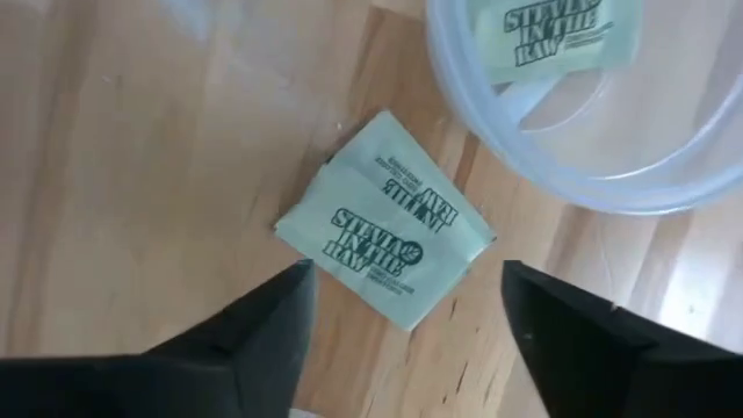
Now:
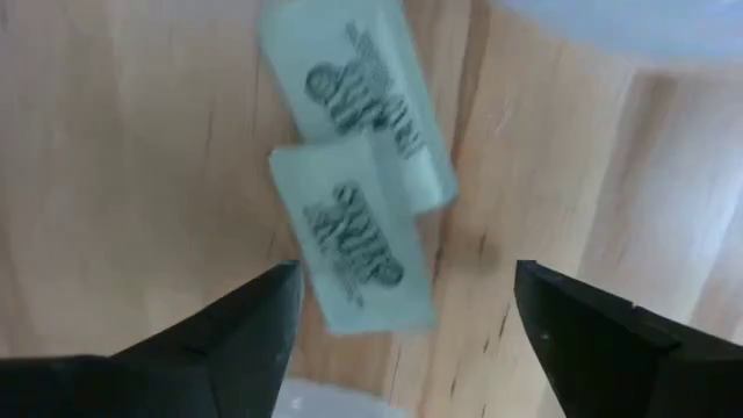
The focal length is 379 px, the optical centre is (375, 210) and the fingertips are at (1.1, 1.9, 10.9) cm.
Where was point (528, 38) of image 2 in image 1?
[505, 163]
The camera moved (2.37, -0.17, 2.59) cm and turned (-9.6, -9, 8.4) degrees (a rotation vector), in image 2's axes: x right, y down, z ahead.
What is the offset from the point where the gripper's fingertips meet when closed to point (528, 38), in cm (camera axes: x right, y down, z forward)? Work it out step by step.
In image 1: (505, 163)
Lens distortion: small
With the camera's turn undone = (505, 163) rotated by (9.6, 9, -8.4) degrees = (569, 65)
Parallax in x = 569 - 528 = 41 px
Pixels from centre = 569 - 375 = 194 px
Depth = (focal length · move right - pixels from centre · move ahead) / parallax = (379 · 2.37 - 194 · 2.59) / 41 = (898.23 - 502.46) / 41 = 395.77 / 41 = 9.7 cm
Right of the camera = (x - centre x) · depth / focal length = (528 - 375) · 9.7 / 379 = 3.9 cm
Down from the camera = (y - centre y) · depth / focal length = (38 - 210) · 9.7 / 379 = -4.4 cm
From the fingertips = (right, down, depth) - fingertips = (3.9, -4.4, 9.7) - (1.1, 1.9, 10.9) = (2.8, -6.3, -1.2) cm
Between the fingers? no
